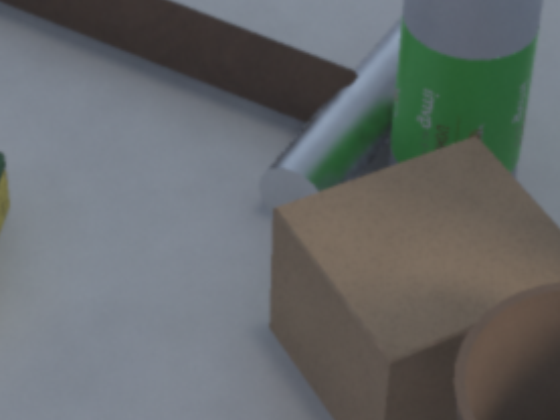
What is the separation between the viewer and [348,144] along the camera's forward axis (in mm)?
617

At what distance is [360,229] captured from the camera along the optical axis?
0.54 metres

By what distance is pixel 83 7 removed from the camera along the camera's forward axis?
676mm

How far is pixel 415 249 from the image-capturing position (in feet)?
1.75

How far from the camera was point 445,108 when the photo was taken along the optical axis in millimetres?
589
